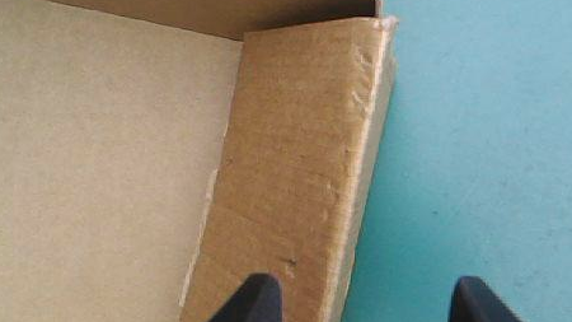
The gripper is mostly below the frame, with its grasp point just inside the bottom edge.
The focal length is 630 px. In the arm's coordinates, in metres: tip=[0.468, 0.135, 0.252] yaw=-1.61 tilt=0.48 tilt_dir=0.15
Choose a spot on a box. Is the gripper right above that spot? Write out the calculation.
Box: pixel (170, 101)
Going straight down, the gripper lands at: (392, 263)
Gap right in the image ≈ -0.106 m
Gap up in the image ≈ 0.074 m
Image right, in the arm's axes = (cos(yaw), sin(yaw)) = (cos(-1.61), sin(-1.61)) = (-0.039, -0.999)
Image up, in the arm's axes = (-sin(yaw), cos(yaw)) = (0.999, -0.039)
Move = gap right · image right + gap up · image up = -0.106 · (-0.039, -0.999) + 0.074 · (0.999, -0.039) = (0.078, 0.103) m
Goal = tip + move = (0.468, 0.135) + (0.078, 0.103) = (0.546, 0.238) m
Distance to move = √(0.078² + 0.103²) = 0.129 m
Lined up (within 0.02 m)? 0.129 ≥ 0.02, so no
